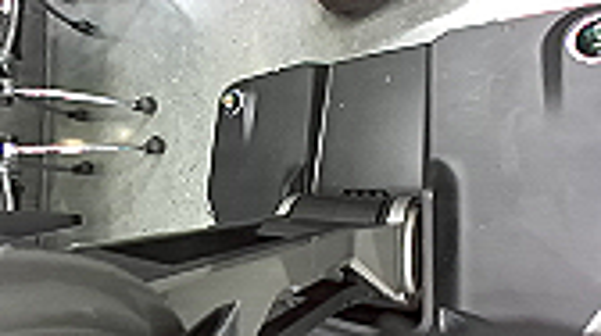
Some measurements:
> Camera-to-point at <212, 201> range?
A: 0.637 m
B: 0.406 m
A
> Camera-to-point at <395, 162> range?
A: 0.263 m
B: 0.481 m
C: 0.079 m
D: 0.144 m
B
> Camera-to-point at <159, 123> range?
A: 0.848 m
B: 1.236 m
B
